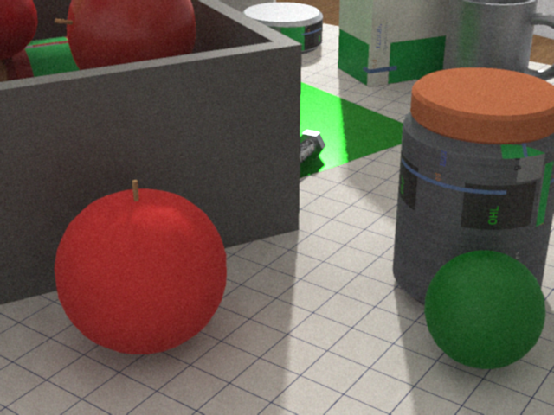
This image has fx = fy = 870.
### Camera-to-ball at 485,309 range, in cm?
approx. 39.1 centimeters

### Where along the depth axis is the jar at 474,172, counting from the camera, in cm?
approx. 41.8 centimeters

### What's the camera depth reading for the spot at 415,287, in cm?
approx. 46.5 centimeters

